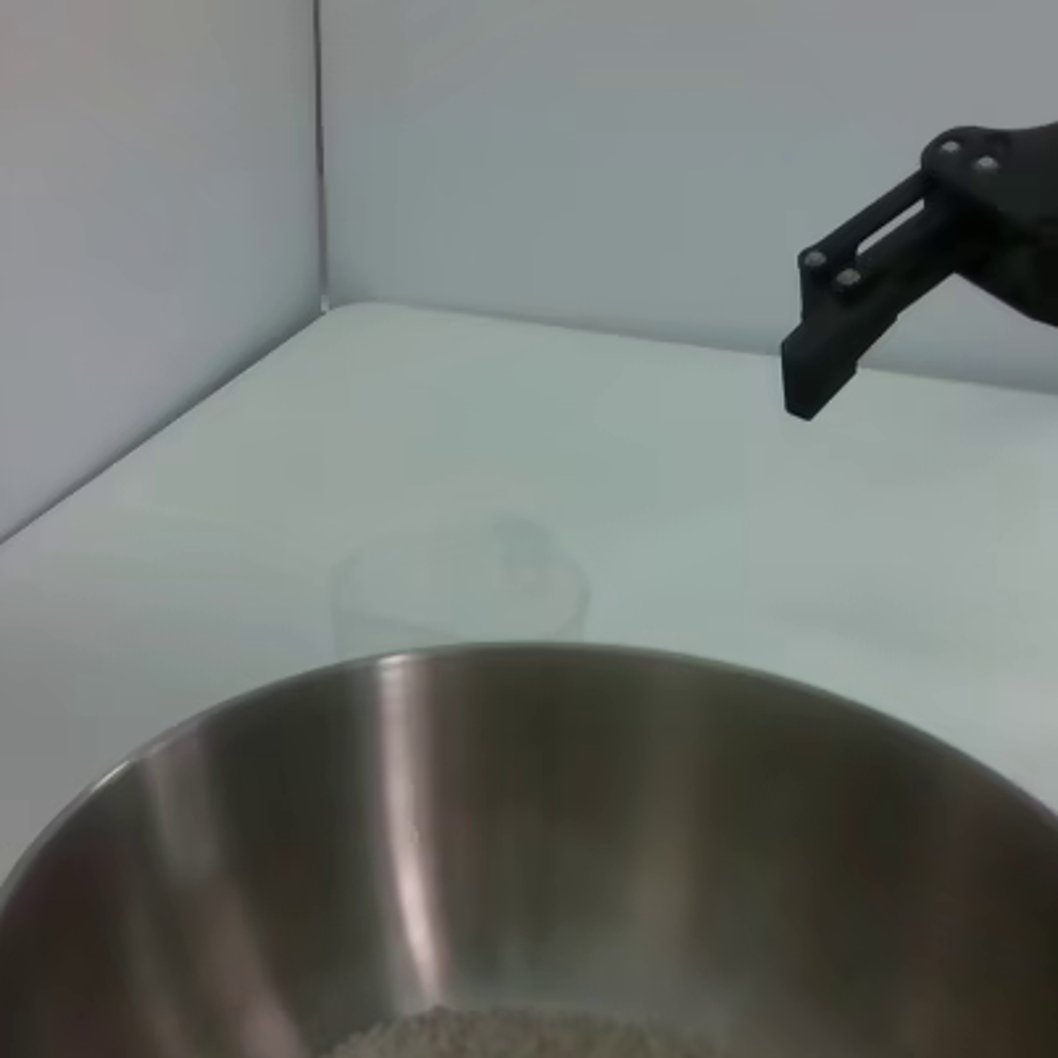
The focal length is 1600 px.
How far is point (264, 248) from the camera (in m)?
0.773
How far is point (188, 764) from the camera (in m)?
0.360
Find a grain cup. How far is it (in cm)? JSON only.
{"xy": [456, 582], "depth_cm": 59.0}
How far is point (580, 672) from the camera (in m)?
0.394
